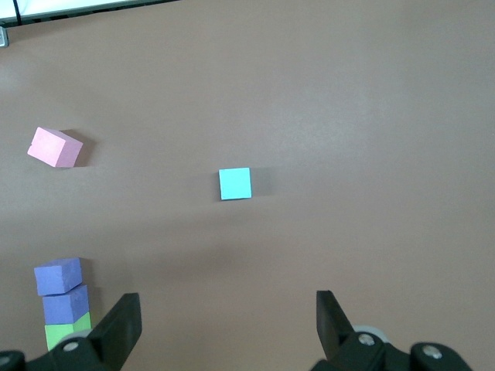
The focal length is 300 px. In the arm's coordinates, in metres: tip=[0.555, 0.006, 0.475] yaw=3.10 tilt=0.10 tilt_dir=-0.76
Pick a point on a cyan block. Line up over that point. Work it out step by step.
Cyan block: pixel (235, 184)
Spot straight below the gripper: (258, 202)
Gap right in the image: about -0.043 m
Gap up in the image: about 0.043 m
Image right, in the arm's axes = (cos(yaw), sin(yaw)) = (cos(3.10), sin(3.10)) = (-0.999, 0.042)
Image up, in the arm's axes = (-sin(yaw), cos(yaw)) = (-0.042, -0.999)
Move = gap right * image right + gap up * image up = -0.043 * (-0.999, 0.042) + 0.043 * (-0.042, -0.999) = (0.041, -0.045) m
New position = tip + move = (0.555, 0.006) + (0.041, -0.045) = (0.596, -0.039) m
Distance to move = sqrt(0.041^2 + (-0.045)^2) = 0.061 m
Lined up before moving (within 0.02 m)? 0.061 >= 0.02, so no
